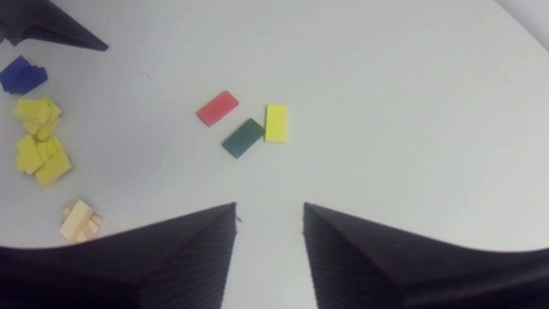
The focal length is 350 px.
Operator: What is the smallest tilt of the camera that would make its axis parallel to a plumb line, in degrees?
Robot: 24°
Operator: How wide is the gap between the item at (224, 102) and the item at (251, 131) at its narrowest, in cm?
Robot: 2.3 cm
